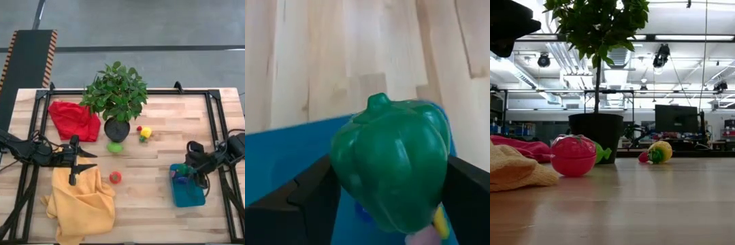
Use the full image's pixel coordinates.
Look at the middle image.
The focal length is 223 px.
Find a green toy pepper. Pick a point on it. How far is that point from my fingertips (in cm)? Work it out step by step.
Where the fingertips would meet: pixel (394, 159), depth: about 10.9 cm
Green toy pepper: pixel (390, 163), depth: about 7.3 cm
Ahead = object depth - fingertip depth = 7.3 - 10.9 = -3.6 cm
Right of the fingertips: about -0.5 cm
Down from the fingertips: about -0.5 cm
Straight-line distance = sqrt(ahead^2 + right^2 + down^2) = sqrt((-3.6)^2 + (-0.5)^2 + (-0.5)^2) = 3.7 cm
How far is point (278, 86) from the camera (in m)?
0.261
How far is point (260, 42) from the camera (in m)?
0.281
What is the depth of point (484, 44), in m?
0.239
